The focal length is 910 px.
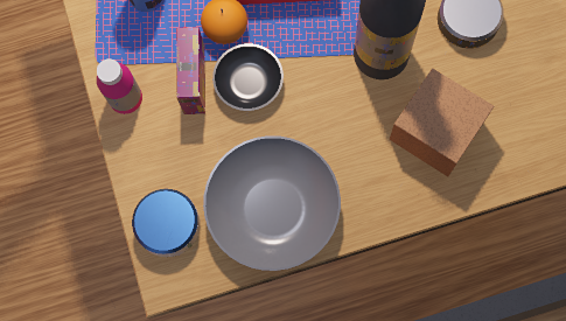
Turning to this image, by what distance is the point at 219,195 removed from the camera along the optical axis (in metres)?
1.186

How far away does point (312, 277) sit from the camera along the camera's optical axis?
1.871 m

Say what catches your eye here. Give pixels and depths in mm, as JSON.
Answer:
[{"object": "bowl", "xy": [272, 203], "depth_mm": 1196}, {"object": "bottle", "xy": [118, 86], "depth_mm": 1152}]

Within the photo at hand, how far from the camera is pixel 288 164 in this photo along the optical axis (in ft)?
3.941

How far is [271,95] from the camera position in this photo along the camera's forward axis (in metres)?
1.222

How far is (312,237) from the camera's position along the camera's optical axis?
1172 mm

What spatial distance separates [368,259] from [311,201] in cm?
71.3

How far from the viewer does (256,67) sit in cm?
124.1

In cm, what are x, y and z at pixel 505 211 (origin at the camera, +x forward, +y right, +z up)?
(189.3, 46.1, -10.6)

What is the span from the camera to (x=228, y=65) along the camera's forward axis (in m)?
1.238

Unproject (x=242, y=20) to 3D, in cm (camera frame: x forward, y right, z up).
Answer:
(121.3, -5.5, 18.7)

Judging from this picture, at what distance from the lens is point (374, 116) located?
1.226 metres
